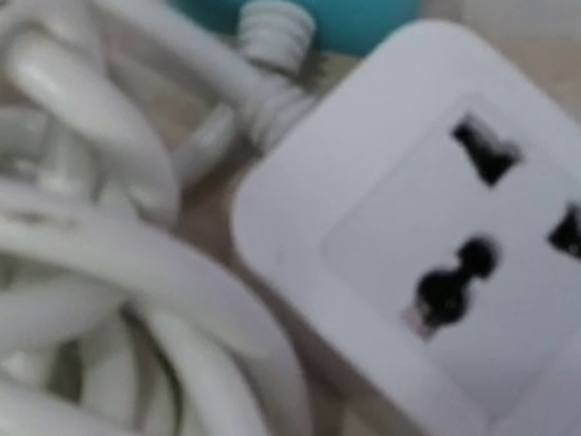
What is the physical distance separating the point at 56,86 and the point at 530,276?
0.215 ft

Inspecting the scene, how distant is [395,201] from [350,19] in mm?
44

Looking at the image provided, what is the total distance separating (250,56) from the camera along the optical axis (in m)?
0.136

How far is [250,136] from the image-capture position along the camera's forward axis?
137mm

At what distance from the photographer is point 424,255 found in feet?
0.350

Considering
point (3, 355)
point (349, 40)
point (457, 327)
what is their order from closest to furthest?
1. point (3, 355)
2. point (457, 327)
3. point (349, 40)

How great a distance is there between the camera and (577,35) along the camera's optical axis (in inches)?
6.06

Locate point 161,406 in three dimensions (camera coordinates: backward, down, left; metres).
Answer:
(-0.098, 0.023, 0.016)

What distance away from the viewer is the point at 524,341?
105 mm

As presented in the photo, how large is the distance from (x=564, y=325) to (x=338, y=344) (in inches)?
1.22

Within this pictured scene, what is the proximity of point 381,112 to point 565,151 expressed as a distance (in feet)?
0.088

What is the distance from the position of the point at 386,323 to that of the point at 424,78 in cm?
3.5

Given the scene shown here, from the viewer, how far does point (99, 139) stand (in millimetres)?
93

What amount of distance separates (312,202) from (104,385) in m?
0.036

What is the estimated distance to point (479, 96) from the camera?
11.3 cm

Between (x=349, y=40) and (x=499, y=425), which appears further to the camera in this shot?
(x=349, y=40)

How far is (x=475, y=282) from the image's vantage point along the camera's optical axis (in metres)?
0.108

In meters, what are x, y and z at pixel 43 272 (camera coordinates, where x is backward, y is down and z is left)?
(-0.089, 0.006, 0.028)

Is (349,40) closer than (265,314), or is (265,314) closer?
(265,314)

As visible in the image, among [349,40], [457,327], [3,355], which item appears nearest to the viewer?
[3,355]

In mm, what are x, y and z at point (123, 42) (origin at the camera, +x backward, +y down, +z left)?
(-144, -32, 30)

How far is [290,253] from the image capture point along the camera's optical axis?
106mm

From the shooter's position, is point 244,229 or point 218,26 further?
point 218,26
